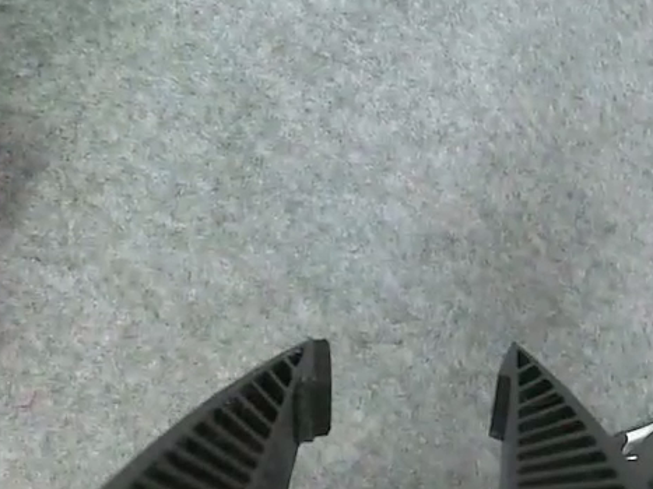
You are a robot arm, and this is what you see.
the spot at <153, 334> camera depth - 292 millimeters
the spot at <561, 355> depth from viewpoint - 330 millimeters
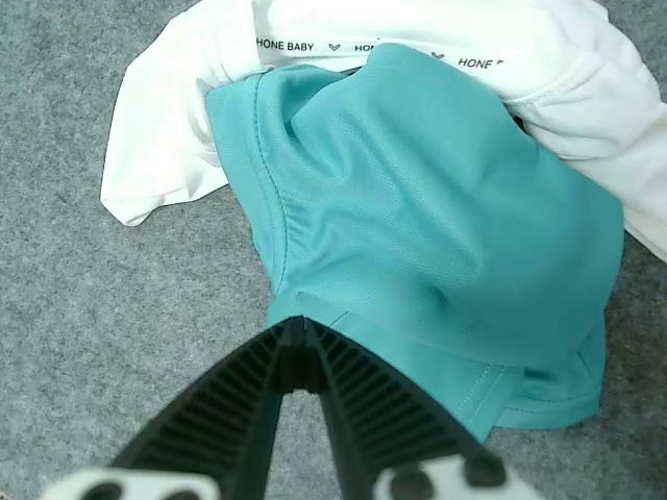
the teal shirt at <418, 208> camera depth - 178 millimeters
the white shirt at <166, 134> depth from viewpoint - 236 millimeters
